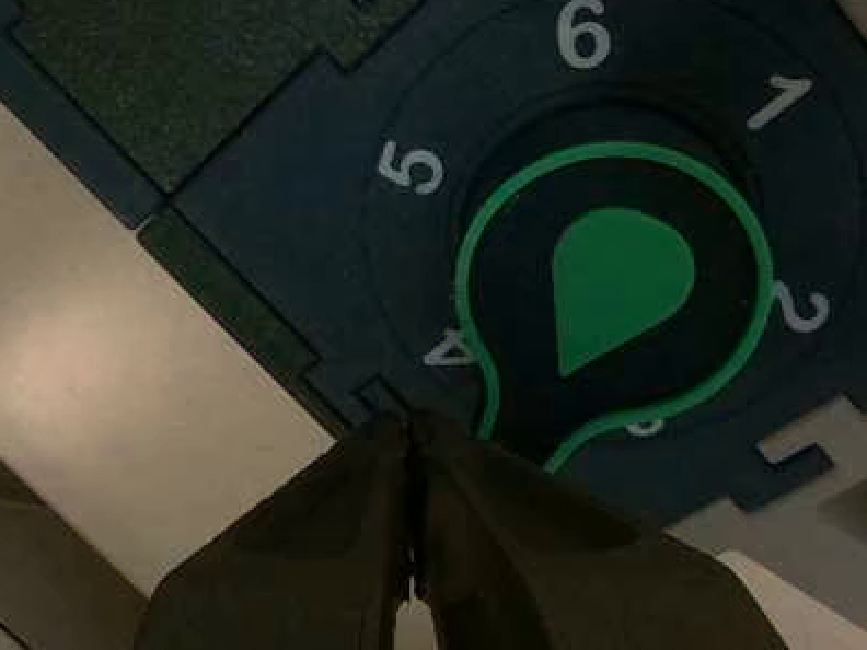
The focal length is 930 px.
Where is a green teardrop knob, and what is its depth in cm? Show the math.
Location: (618, 292)
Endpoints: (468, 348), (756, 220)
Size in the image = sqrt((756 - 468)**2 + (348 - 220)**2) = 315 px
Physical size ~ 4.1 cm
Distance from the camera = focal length * physical size / size in the image = 930 * 4.1 / 315 = 12.1 cm
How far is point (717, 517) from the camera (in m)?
0.16
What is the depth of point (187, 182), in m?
0.15
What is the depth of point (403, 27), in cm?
13.6
